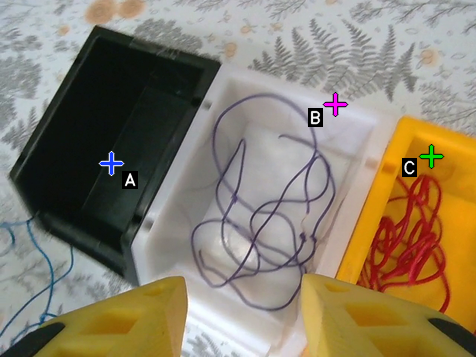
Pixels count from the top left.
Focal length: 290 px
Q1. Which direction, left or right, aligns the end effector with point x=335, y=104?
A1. Right

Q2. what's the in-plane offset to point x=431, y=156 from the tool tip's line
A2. 4.6 inches to the right, 0.4 inches up

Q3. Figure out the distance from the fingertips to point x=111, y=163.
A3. 9.5 inches

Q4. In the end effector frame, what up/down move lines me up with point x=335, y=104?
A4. 1.4 inches up

